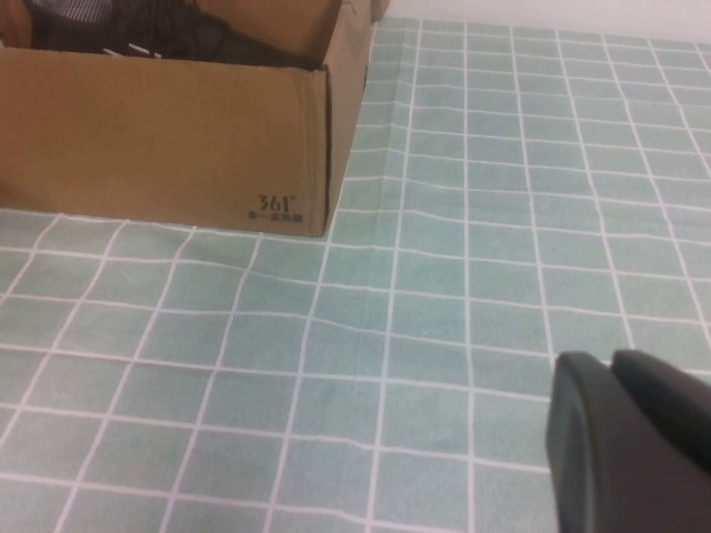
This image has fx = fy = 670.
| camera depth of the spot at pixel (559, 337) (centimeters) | 39.6 |
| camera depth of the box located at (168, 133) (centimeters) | 40.2 |
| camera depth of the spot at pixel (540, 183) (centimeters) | 50.5 |
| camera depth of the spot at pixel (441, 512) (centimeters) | 31.6 |
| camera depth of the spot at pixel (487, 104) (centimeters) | 58.3 |
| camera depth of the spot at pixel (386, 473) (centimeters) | 32.8 |
